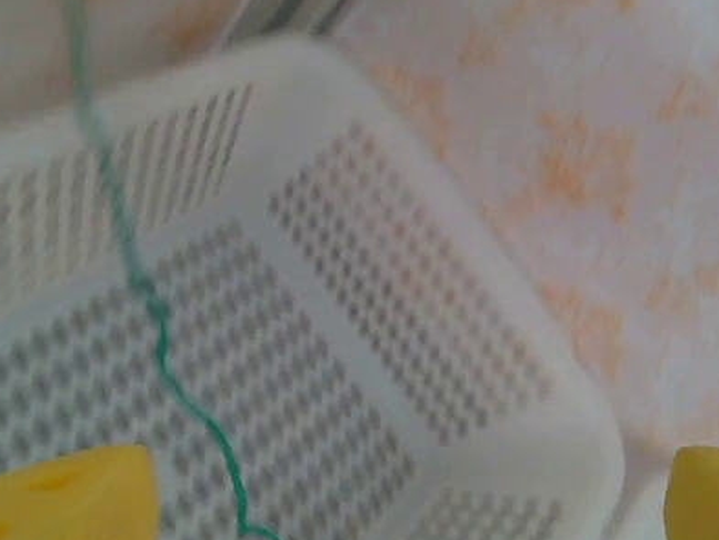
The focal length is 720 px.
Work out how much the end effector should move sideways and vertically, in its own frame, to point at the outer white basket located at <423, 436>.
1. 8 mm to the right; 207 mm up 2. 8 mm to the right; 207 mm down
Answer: 2
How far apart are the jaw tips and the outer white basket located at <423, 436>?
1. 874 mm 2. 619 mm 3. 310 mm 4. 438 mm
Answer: 3
